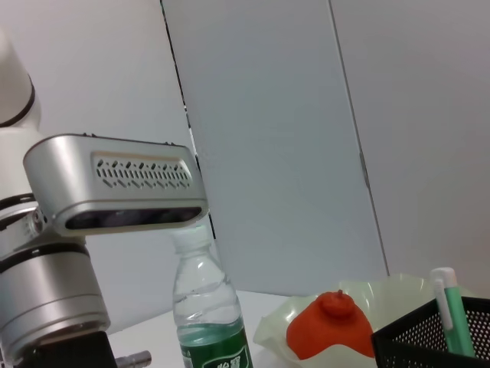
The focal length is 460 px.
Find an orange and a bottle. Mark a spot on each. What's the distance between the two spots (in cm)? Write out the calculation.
Orange: at (328, 330), depth ≈ 45.7 cm
Bottle: at (203, 309), depth ≈ 40.2 cm
Gap in the image plane ≈ 12.3 cm
Depth gap = 45.7 − 40.2 = 5.5 cm
Straight-line distance = √(gap in the image plane² + depth gap²) = √(12.3² + 5.5²) = 13.5 cm
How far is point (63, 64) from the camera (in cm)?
82.0
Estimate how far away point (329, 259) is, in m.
0.709
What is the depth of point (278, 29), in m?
0.704
